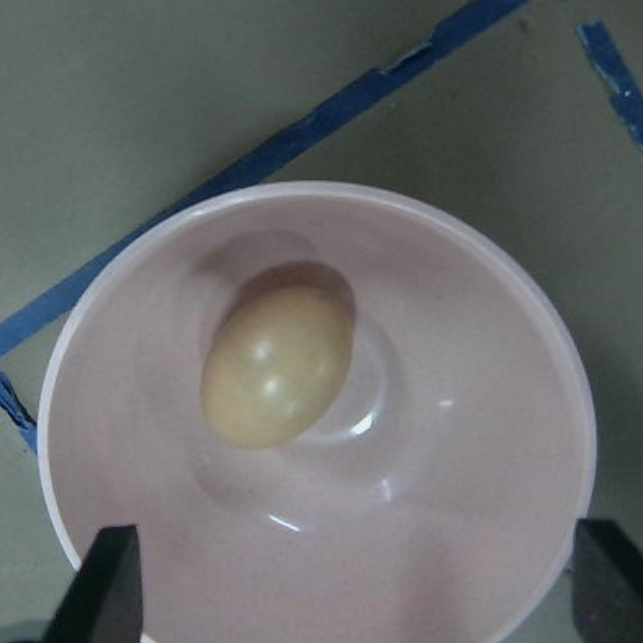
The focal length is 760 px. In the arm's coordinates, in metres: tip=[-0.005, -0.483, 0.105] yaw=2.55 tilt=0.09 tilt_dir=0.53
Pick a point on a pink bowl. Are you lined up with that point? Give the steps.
Pink bowl: at (485, 534)
Going straight down, the gripper lands at: (339, 388)
Offset right in the picture ≈ 0.044 m
Offset up in the picture ≈ -0.035 m
Picture right, in the arm's axes = (cos(yaw), sin(yaw)) = (cos(2.55), sin(2.55)) = (-0.830, 0.558)
Picture up, in the arm's axes = (-sin(yaw), cos(yaw)) = (-0.558, -0.830)
Move = offset right × picture right + offset up × picture up = 0.044 × (-0.830, 0.558) + (-0.035) × (-0.558, -0.830) = (-0.017, 0.054) m
Goal = tip + move = (-0.005, -0.483) + (-0.017, 0.054) = (-0.022, -0.429) m
Distance to move = √((-0.017)² + 0.054²) = 0.057 m
Lined up (within 0.02 m)? 0.057 ≥ 0.02, so no
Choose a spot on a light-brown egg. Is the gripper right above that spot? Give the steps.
Light-brown egg: at (277, 367)
Going straight down, the gripper lands at: (339, 388)
Offset right in the picture ≈ -0.019 m
Offset up in the picture ≈ 0.016 m
Picture right, in the arm's axes = (cos(yaw), sin(yaw)) = (cos(2.55), sin(2.55)) = (-0.830, 0.558)
Picture up, in the arm's axes = (-sin(yaw), cos(yaw)) = (-0.558, -0.830)
Move = offset right × picture right + offset up × picture up = -0.019 × (-0.830, 0.558) + 0.016 × (-0.558, -0.830) = (0.007, -0.024) m
Goal = tip + move = (-0.005, -0.483) + (0.007, -0.024) = (0.002, -0.507) m
Distance to move = √(0.007² + (-0.024)²) = 0.025 m
Lined up (within 0.02 m)? 0.025 ≥ 0.02, so no
